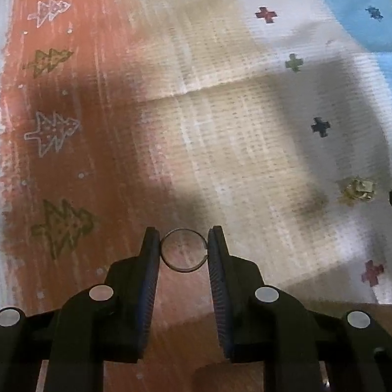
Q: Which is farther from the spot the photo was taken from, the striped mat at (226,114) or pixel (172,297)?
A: The striped mat at (226,114).
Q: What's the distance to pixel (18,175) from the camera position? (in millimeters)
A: 178 millimeters.
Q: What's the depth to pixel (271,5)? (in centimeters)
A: 23.5 centimeters.
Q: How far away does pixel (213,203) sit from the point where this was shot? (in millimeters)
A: 190 millimeters.
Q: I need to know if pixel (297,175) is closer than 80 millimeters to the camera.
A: No.
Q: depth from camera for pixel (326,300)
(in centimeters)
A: 18.1 centimeters.
